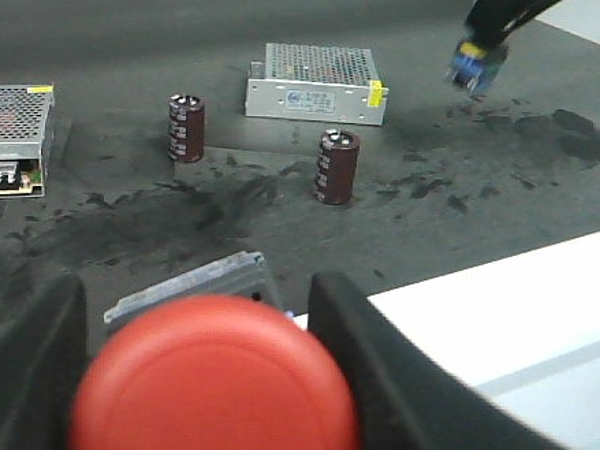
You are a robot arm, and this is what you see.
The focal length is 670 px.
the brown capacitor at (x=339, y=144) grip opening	2.7 cm.
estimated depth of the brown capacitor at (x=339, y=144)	49.7 cm.
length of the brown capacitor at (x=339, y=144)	5.5 cm.
